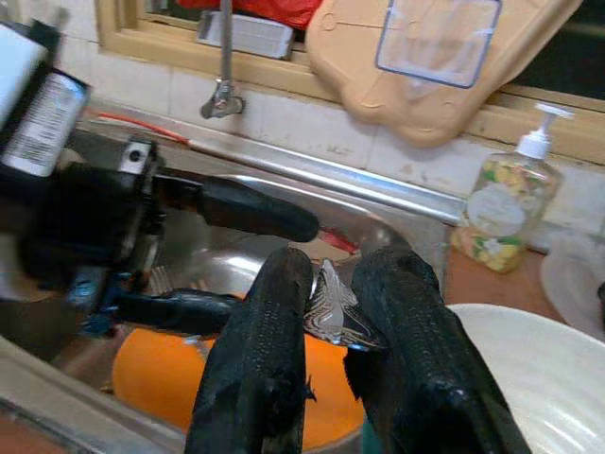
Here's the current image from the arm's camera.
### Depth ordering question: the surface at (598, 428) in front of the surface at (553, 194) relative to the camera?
Yes

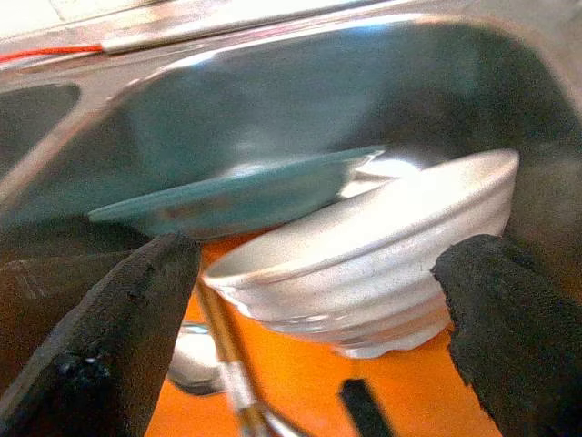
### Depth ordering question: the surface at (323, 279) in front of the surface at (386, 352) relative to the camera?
Yes

